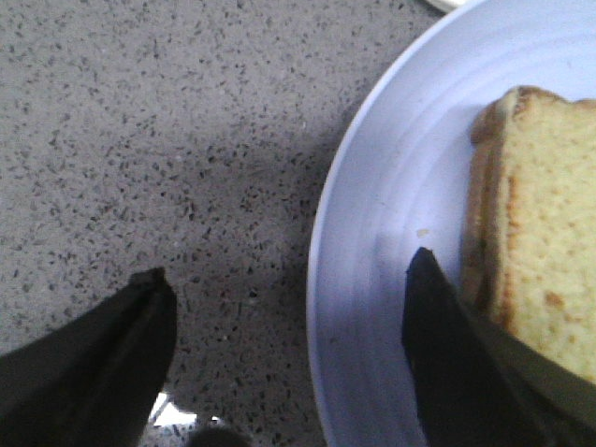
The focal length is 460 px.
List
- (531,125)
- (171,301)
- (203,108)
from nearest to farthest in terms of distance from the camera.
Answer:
1. (171,301)
2. (531,125)
3. (203,108)

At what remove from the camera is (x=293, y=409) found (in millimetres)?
153

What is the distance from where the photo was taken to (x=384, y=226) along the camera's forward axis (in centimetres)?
15.4

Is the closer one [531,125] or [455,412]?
[455,412]

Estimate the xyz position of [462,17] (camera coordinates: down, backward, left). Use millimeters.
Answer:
(-65, -143, -52)

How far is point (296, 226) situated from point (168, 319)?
0.066m

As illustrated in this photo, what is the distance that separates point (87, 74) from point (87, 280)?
77mm

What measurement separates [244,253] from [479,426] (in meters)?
0.097

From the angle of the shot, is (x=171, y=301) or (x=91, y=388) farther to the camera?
(x=171, y=301)

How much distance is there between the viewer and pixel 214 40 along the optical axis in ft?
0.571

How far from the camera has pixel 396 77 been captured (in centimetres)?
13.9

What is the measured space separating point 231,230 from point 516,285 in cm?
9.3

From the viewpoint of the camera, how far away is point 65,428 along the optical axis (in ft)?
0.228

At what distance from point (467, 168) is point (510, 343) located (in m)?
0.091

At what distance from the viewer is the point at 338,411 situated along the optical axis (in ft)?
0.417

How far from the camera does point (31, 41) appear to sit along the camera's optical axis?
0.568 ft

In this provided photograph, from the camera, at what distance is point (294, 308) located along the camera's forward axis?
0.158 metres

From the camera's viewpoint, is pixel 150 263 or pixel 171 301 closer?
pixel 171 301

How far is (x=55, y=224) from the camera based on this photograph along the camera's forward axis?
0.531 ft

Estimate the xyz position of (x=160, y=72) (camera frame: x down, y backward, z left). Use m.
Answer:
(-0.057, -0.172, 0.052)

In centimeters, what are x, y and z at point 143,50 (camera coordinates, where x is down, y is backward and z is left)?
(-6.6, -17.3, 5.9)

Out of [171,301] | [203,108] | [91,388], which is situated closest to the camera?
[91,388]

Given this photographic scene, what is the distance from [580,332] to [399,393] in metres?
0.055
